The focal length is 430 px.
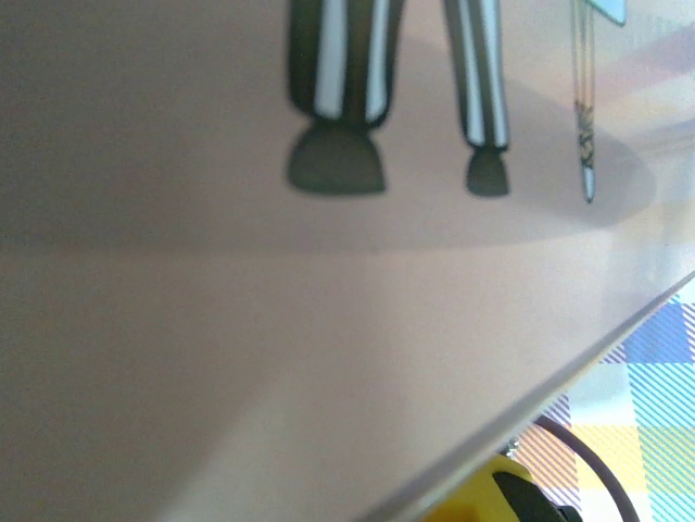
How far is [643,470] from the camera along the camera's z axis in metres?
0.589

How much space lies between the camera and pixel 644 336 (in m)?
0.634

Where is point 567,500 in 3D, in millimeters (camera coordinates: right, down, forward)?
(320, 337, 596)

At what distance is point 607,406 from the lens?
619 mm

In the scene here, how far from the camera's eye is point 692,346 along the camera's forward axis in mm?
617

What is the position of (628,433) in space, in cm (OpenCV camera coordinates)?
(41.1, 24.5, 60.4)

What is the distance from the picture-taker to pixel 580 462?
606 millimetres

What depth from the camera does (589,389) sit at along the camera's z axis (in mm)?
630

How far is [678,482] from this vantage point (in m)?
0.578

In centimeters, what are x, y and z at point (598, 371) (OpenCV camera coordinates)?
(38.6, 16.3, 63.4)

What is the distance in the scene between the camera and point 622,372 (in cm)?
62.7

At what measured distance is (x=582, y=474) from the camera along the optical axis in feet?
1.973
